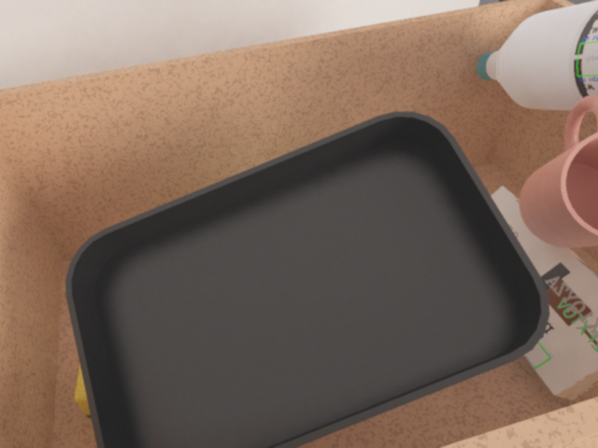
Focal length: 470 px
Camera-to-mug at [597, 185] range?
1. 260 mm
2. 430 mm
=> 2. 430 mm
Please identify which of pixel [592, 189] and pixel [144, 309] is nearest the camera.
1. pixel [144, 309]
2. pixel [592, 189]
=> 1. pixel [144, 309]
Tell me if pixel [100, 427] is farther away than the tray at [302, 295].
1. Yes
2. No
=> 2. No
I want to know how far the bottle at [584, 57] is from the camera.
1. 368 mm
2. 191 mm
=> 1. 368 mm
